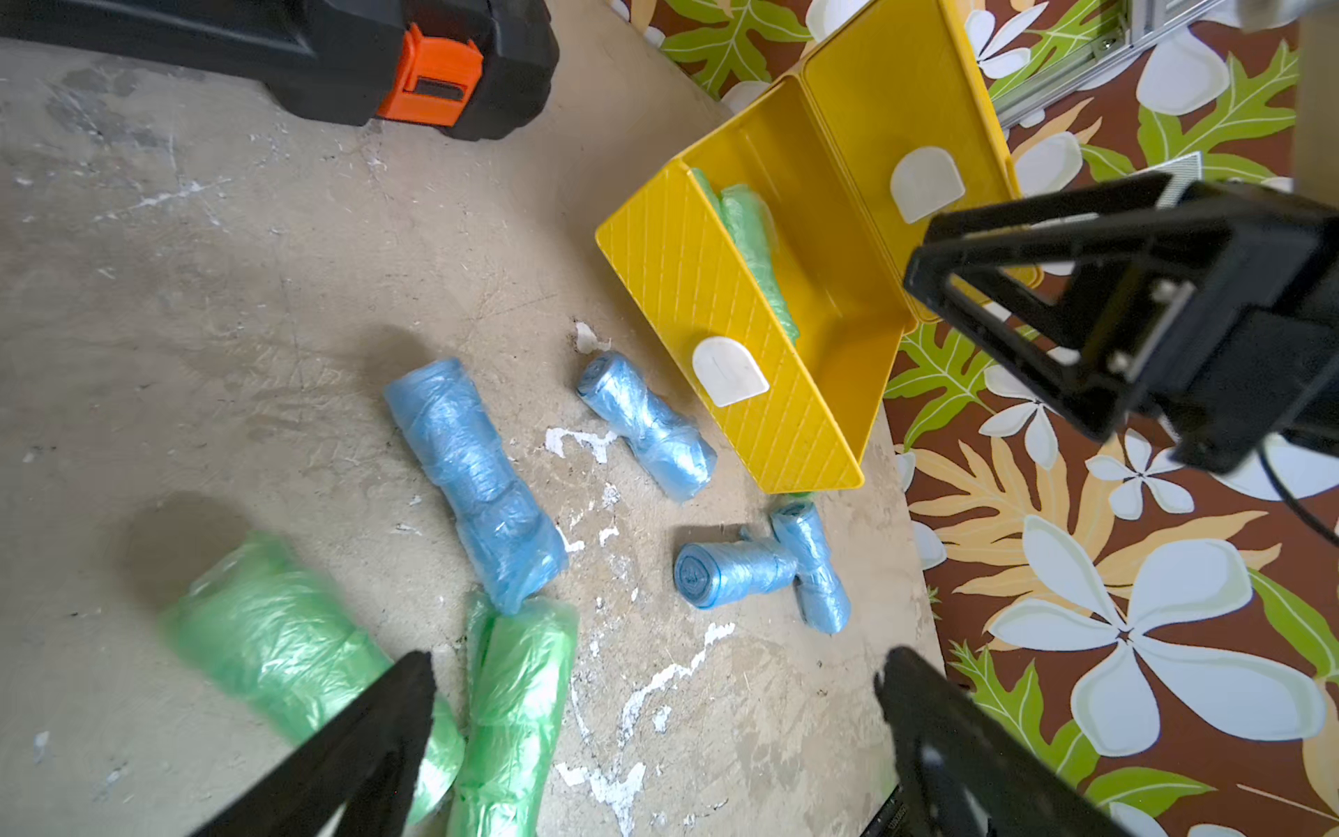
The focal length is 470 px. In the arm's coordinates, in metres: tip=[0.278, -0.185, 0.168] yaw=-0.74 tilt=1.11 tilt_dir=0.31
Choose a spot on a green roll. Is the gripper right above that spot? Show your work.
Green roll: at (523, 649)
Going straight down, the gripper lands at: (400, 654)
Offset right in the picture: about 0.040 m
Offset up in the picture: about 0.002 m
Picture right, in the arm's axes = (cos(yaw), sin(yaw)) = (cos(-0.74), sin(-0.74)) = (0.738, -0.674)
Picture up, in the arm's axes = (-sin(yaw), cos(yaw)) = (0.674, 0.738)
Move = offset right * picture right + offset up * picture up = 0.040 * (0.738, -0.674) + 0.002 * (0.674, 0.738) = (0.031, -0.025) m
New position = tip + move = (0.278, -0.185) + (0.031, -0.025) = (0.309, -0.210) m
Distance to move = sqrt(0.031^2 + (-0.025)^2) = 0.040 m
Lined up (within 0.02 m)? 0.040 >= 0.02, so no
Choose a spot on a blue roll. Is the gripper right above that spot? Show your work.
Blue roll: at (504, 527)
Going straight down, the gripper lands at: (400, 654)
Offset right in the picture: about 0.023 m
Offset up in the picture: about 0.048 m
Picture right, in the arm's axes = (cos(yaw), sin(yaw)) = (cos(-0.74), sin(-0.74)) = (0.738, -0.674)
Picture up, in the arm's axes = (-sin(yaw), cos(yaw)) = (0.674, 0.738)
Move = offset right * picture right + offset up * picture up = 0.023 * (0.738, -0.674) + 0.048 * (0.674, 0.738) = (0.049, 0.020) m
New position = tip + move = (0.278, -0.185) + (0.049, 0.020) = (0.327, -0.165) m
Distance to move = sqrt(0.049^2 + 0.020^2) = 0.053 m
Lined up (within 0.02 m)? 0.053 >= 0.02, so no
